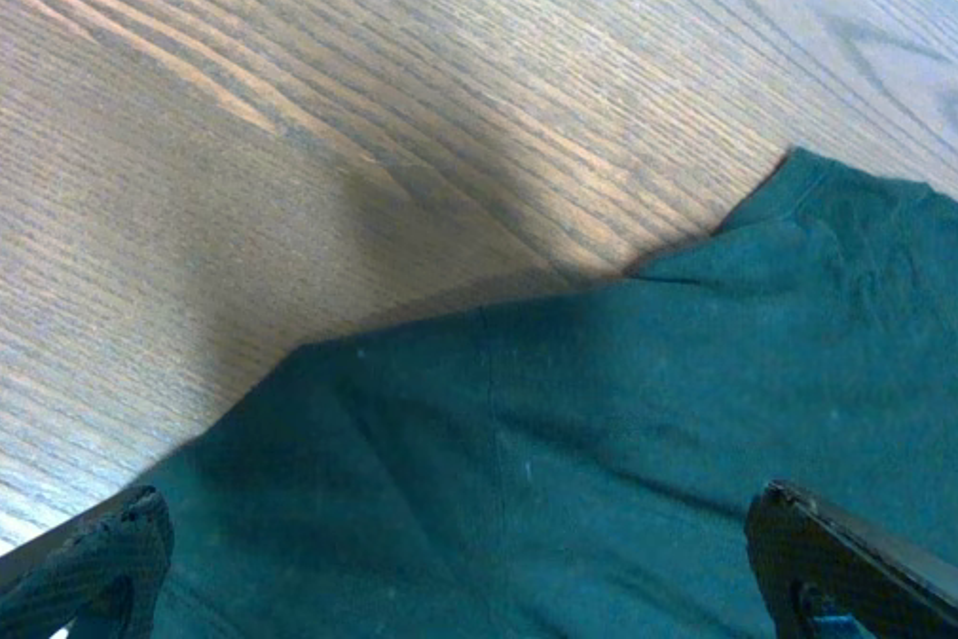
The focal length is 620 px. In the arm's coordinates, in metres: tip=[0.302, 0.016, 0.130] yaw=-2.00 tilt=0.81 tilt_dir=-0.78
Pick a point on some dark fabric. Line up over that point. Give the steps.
Dark fabric: pixel (484, 471)
Going straight down, the gripper lands at: (325, 496)
Gap right in the image ~ 0.062 m
Gap up in the image ~ 0.010 m
Image right, in the arm's axes = (cos(yaw), sin(yaw)) = (cos(-2.00), sin(-2.00)) = (-0.416, -0.909)
Image up, in the arm's axes = (-sin(yaw), cos(yaw)) = (0.909, -0.416)
Move = gap right * image right + gap up * image up = 0.062 * (-0.416, -0.909) + 0.010 * (0.909, -0.416) = (-0.017, -0.061) m
Goal = tip + move = (0.302, 0.016) + (-0.017, -0.061) = (0.285, -0.045) m
Length of the move = sqrt((-0.017)**2 + (-0.061)**2) = 0.063 m
Lined up already (within 0.02 m)? 0.063 >= 0.02, so no
